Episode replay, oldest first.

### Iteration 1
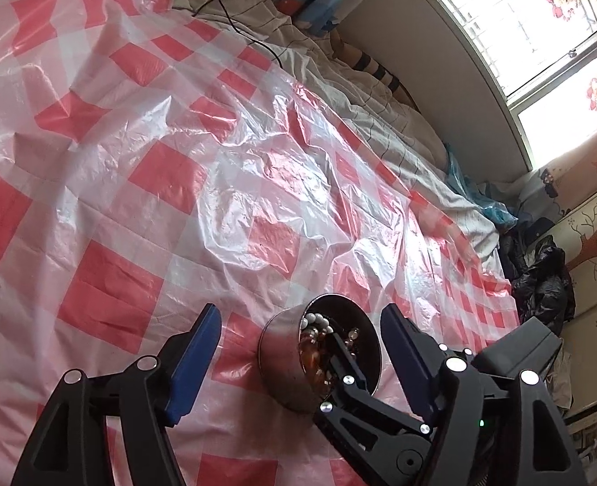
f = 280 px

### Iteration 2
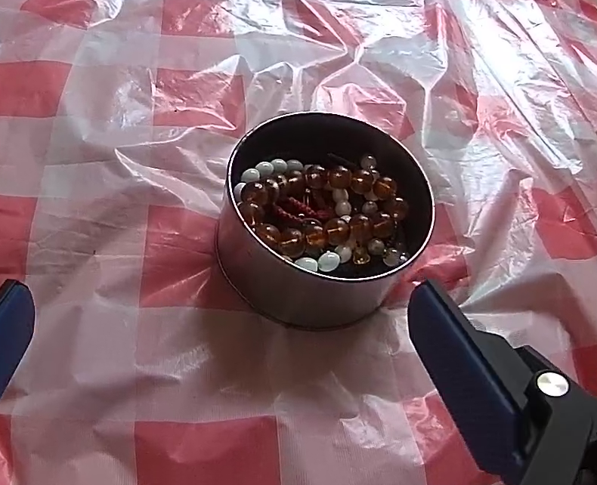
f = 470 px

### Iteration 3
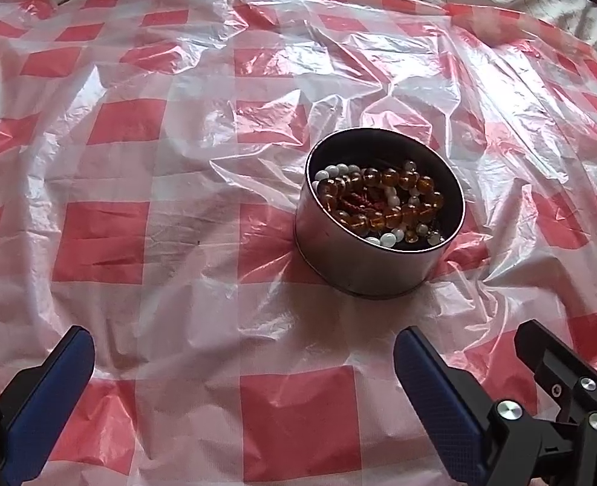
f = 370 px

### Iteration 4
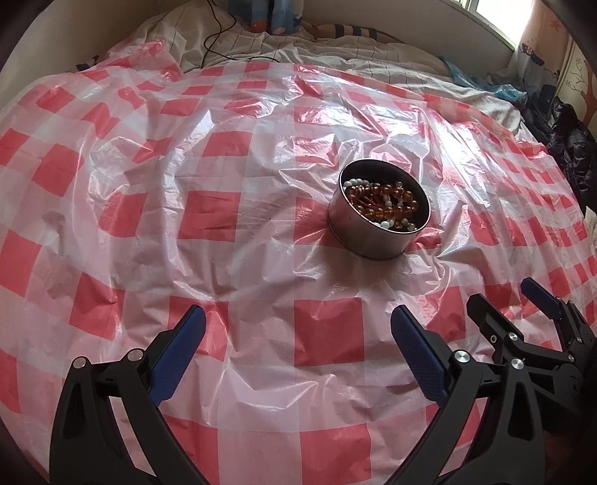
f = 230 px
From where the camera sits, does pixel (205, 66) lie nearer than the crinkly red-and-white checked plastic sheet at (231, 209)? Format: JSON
{"answer": false}
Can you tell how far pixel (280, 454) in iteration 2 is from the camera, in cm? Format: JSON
{"answer_cm": 17}
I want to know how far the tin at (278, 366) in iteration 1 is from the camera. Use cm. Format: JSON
{"answer_cm": 19}
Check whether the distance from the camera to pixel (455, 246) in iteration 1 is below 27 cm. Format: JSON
{"answer": false}
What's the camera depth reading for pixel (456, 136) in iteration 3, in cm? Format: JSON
{"answer_cm": 30}
